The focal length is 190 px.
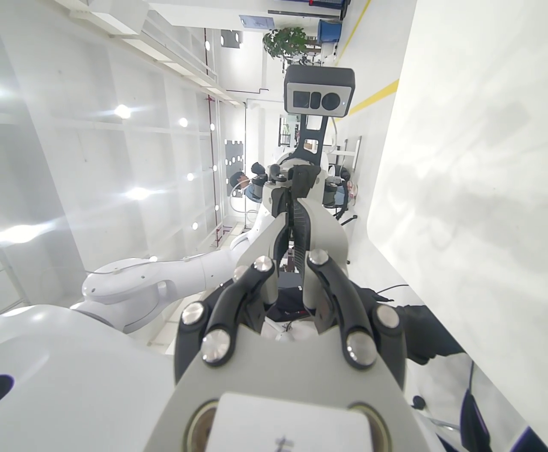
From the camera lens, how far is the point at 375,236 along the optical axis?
1.576 ft

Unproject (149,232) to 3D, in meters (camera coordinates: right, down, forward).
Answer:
(-3.217, 0.472, 4.343)

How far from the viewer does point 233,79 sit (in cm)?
629.8

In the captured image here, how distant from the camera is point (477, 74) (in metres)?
0.25

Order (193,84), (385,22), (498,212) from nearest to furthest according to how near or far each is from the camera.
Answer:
(498,212) → (385,22) → (193,84)

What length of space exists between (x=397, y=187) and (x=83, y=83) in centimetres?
513.4

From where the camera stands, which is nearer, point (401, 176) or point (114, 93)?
point (401, 176)

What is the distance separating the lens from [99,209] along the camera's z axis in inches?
136.04

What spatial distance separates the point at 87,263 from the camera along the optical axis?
3317 mm

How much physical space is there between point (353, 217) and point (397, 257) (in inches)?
92.29

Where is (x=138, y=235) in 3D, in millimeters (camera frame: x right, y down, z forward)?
(-3312, 516, 4147)

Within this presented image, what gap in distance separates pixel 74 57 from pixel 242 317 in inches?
209.06

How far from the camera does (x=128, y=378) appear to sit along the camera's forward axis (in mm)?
226

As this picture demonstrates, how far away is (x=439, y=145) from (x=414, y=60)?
0.23 meters

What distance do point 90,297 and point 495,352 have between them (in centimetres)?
57.9

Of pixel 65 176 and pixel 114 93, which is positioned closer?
pixel 65 176

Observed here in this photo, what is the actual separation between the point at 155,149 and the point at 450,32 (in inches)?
216.38

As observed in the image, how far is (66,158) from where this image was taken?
9.950ft

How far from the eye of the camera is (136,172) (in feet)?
13.26

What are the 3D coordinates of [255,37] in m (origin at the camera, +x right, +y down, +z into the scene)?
(-1.034, -5.171, 5.678)

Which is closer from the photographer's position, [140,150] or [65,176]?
[65,176]

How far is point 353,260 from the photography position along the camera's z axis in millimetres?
2579

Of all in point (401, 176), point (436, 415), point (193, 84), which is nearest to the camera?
point (401, 176)
